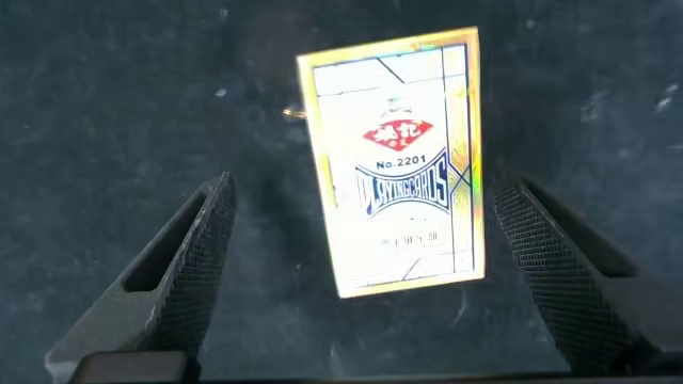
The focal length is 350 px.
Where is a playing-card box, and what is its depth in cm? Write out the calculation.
Location: (397, 160)
Edge pixels: (386, 40), (425, 286)
Apparent size = √((425 − 386)² + (286 − 40)²) = 249 px
Real size ≈ 9.6 cm
Distance from the camera = focal length × real size ÷ apparent size = 350 × 9.6 ÷ 249 = 13.5 cm
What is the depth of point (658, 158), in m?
0.147
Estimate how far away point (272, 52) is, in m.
0.130
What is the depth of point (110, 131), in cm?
13.8
